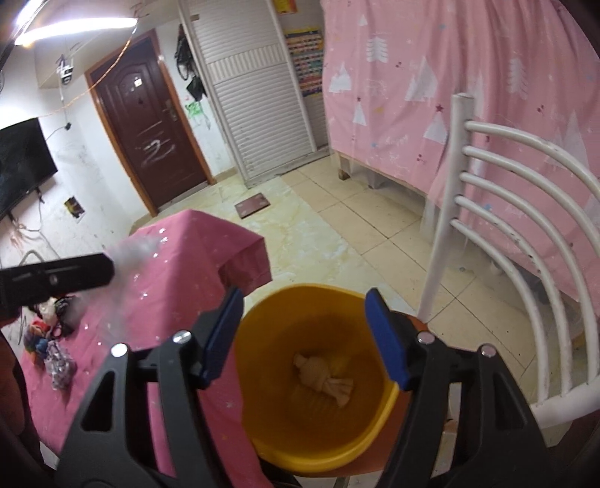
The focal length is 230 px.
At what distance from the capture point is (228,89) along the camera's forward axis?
152.3 centimetres

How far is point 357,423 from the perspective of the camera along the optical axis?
289 millimetres

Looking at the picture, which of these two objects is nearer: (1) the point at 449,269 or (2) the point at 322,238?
(1) the point at 449,269

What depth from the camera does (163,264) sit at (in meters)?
0.24

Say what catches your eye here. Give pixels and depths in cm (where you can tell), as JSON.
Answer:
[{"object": "yellow bin", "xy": [262, 322], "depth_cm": 31.0}, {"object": "white metal chair", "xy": [517, 240]}, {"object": "blurred white tissue", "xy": [134, 251], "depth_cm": 28.0}, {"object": "crumpled tan wad", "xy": [324, 379], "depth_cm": 36.6}]

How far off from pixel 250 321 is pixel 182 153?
98.64 inches

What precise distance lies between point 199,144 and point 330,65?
1647 mm

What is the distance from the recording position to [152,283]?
215mm

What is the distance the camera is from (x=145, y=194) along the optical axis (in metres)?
2.15

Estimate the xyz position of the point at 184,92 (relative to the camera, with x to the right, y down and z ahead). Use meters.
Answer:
(-1.223, -1.476, 1.794)

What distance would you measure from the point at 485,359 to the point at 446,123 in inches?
40.13

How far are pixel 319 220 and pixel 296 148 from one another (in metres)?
0.96

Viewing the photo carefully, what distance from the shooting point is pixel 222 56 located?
1335 mm

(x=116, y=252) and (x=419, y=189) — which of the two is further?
(x=419, y=189)

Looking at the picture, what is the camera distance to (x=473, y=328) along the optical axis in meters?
0.69

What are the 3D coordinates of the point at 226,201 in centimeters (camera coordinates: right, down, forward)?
(-71.4, -32.5, 202.4)

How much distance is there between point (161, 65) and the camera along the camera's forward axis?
59.00 inches

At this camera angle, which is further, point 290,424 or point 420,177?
point 420,177
